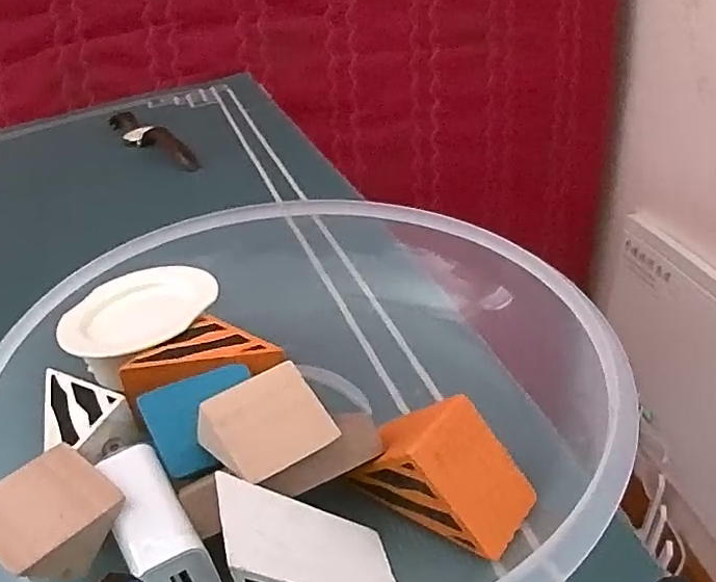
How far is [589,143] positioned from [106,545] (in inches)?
34.47

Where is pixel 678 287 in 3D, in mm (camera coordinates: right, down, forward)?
(433, -17, 796)

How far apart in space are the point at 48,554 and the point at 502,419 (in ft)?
0.519

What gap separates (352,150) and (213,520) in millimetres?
655

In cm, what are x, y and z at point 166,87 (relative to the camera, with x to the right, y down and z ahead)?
(-21.2, -23.2, 67.1)

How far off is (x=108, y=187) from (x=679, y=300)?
2.357 ft

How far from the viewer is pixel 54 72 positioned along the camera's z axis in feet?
2.039

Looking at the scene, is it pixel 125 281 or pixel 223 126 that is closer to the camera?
pixel 125 281

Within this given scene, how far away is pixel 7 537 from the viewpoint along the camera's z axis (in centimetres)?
13.7

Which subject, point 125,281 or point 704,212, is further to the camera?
point 704,212

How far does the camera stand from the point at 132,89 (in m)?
0.660

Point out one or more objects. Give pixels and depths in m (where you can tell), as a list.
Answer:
- blue block (184,417)
- white charger (168,536): 0.150 m
- clear plastic bowl (589,360)
- white round lid (137,308): 0.245 m

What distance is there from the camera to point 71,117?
0.613 metres

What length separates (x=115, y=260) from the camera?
268 mm

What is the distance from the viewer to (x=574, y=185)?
90.2cm

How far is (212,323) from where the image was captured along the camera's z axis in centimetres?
22.7

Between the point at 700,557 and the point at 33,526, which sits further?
the point at 700,557

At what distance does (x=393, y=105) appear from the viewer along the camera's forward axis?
2.492ft
